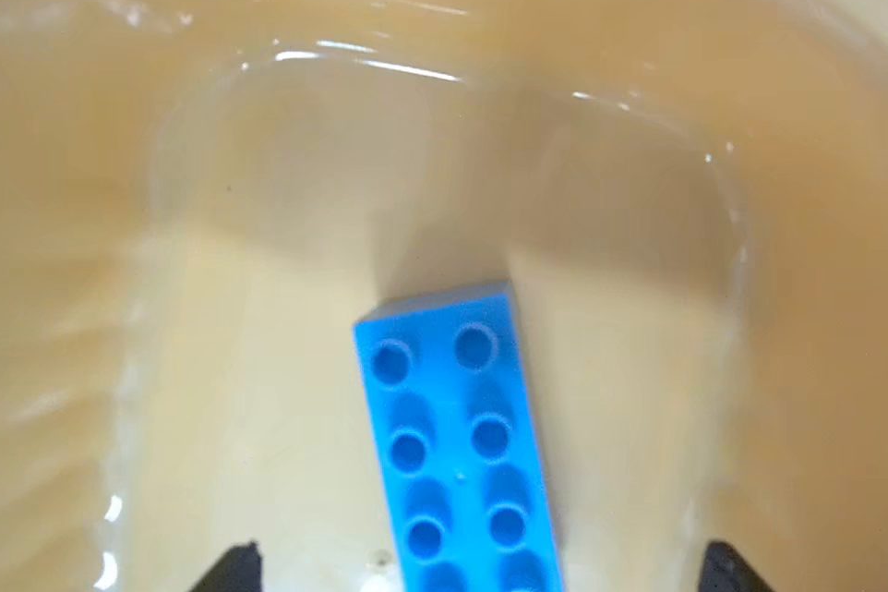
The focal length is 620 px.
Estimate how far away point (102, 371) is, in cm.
14.1
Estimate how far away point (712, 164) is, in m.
0.13
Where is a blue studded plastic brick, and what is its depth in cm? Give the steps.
Position in the image: (448, 398)
Endpoints: (383, 483), (539, 453)
Size in pixels = √((539 − 383)² + (483 − 453)²) = 159 px
Real size ≈ 3.1 cm
Distance = focal length × real size / size in pixels = 620 × 3.1 / 159 = 12.1 cm
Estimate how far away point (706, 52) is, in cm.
9.8
